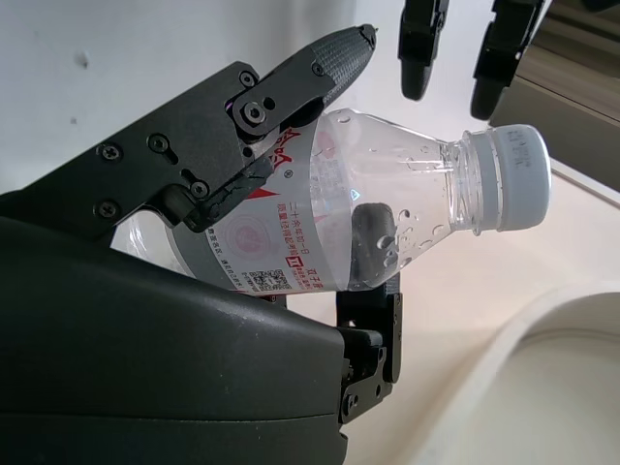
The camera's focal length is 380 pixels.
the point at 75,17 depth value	139 mm
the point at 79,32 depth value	144 mm
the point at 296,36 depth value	231 mm
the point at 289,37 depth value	226 mm
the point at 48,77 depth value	147 mm
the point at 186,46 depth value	181 mm
